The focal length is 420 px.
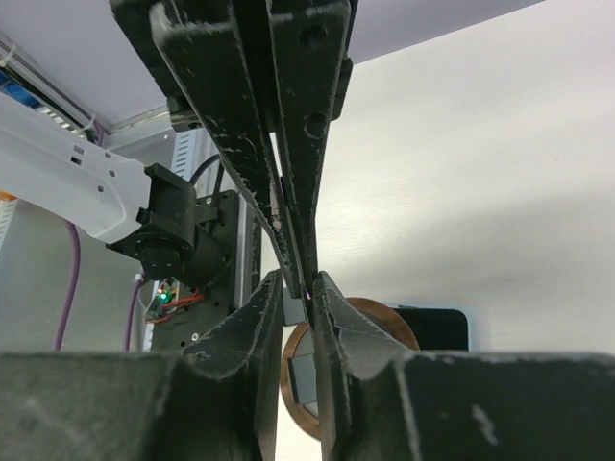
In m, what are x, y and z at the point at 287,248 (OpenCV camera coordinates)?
(-0.008, 0.007, 0.166)

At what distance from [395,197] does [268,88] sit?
32.6 centimetres

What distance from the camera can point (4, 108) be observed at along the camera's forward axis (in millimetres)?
277

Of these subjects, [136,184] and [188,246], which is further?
[188,246]

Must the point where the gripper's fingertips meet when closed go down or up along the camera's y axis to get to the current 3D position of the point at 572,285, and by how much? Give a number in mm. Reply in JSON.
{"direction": "down", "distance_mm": 28}

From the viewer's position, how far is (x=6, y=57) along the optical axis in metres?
0.560

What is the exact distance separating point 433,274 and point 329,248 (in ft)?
0.366

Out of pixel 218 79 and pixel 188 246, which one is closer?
pixel 218 79

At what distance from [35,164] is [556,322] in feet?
1.355

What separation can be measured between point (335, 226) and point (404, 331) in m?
0.203

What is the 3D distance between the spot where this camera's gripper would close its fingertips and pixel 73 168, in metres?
0.244

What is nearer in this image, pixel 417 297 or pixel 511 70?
pixel 417 297

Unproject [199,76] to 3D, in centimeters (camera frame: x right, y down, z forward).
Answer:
(-3.0, -4.3, 11.5)

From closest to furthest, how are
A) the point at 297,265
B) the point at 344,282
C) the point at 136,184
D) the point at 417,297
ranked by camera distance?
the point at 297,265, the point at 136,184, the point at 417,297, the point at 344,282

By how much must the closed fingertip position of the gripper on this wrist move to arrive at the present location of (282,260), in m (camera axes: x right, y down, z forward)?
(-0.007, -0.005, 0.021)

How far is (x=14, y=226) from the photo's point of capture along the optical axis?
2.254ft

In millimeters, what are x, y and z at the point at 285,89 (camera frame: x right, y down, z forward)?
(-7, -42, 125)

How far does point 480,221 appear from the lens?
15.49 inches

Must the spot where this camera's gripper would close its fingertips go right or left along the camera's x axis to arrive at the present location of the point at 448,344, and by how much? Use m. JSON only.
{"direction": "right", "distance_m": 0.121}

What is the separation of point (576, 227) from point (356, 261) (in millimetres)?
196

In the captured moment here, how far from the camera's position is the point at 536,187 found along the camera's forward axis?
15.28 inches

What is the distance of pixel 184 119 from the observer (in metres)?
0.181

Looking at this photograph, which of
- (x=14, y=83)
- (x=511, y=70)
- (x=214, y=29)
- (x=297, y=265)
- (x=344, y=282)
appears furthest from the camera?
(x=14, y=83)

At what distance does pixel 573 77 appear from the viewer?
1.391 ft

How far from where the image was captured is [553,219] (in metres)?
0.369

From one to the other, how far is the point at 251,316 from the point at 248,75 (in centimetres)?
6.8

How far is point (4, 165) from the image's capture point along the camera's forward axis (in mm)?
280
